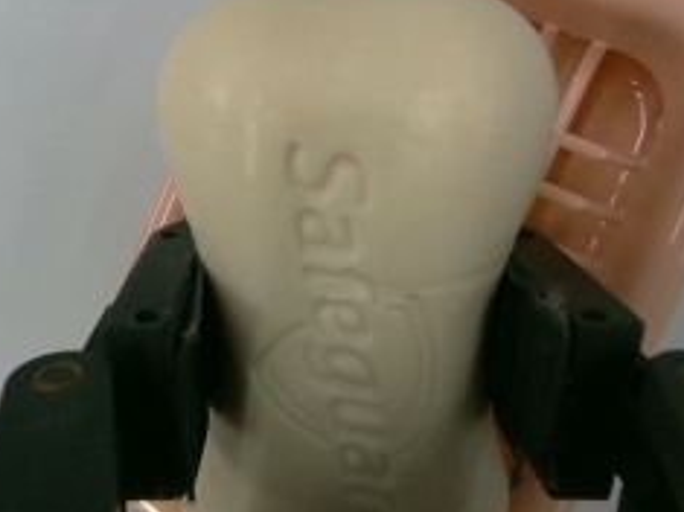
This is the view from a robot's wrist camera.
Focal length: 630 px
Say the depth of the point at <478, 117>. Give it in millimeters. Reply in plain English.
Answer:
Estimated at 71 mm.
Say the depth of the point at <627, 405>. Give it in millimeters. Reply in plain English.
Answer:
74 mm or so.
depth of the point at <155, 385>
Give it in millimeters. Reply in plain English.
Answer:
The point at <155, 385> sits about 71 mm away.
